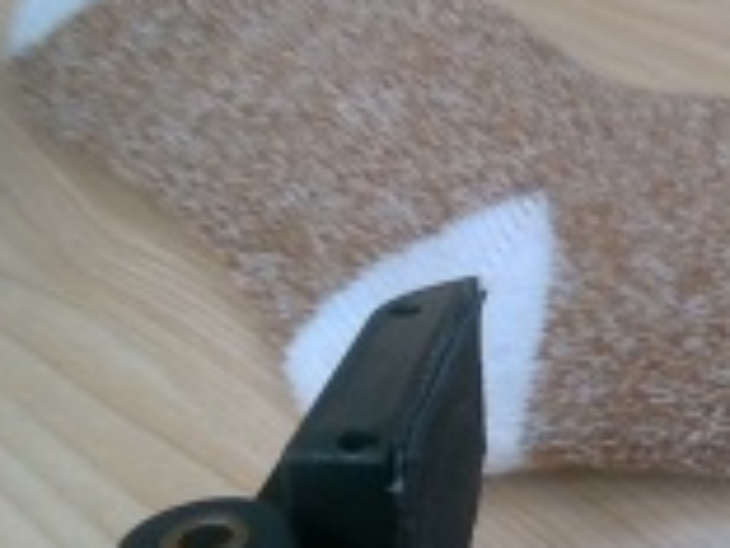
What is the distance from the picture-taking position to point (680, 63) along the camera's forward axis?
0.23 metres

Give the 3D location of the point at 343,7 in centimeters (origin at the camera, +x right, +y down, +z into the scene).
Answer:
(-0.4, -6.6, 26.2)

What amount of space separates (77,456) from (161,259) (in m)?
0.05

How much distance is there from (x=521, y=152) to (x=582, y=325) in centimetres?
4.8

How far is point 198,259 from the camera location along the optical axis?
232 millimetres

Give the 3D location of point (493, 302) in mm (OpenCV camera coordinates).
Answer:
(24, 5, 186)

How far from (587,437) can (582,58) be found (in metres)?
0.12

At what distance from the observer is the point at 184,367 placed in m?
0.21

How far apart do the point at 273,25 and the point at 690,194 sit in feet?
0.39

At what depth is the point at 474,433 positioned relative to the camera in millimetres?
98

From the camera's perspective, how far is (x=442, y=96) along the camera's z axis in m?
0.23

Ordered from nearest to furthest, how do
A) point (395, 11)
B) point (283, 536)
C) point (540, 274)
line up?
point (283, 536) < point (540, 274) < point (395, 11)

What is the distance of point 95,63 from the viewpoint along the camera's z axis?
26.4 centimetres

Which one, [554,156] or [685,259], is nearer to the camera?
[685,259]

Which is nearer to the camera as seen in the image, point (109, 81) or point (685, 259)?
point (685, 259)

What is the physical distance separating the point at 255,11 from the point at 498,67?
0.07 m

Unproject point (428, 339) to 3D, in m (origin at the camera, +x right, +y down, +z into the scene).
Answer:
(0.006, 0.006, 0.090)

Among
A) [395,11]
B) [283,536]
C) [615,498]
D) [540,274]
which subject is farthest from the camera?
[395,11]

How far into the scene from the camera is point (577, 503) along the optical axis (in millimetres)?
168

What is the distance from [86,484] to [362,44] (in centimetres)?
11.5

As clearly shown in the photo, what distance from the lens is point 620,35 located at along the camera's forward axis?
0.809ft

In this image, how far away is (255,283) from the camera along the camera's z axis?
20.7 centimetres
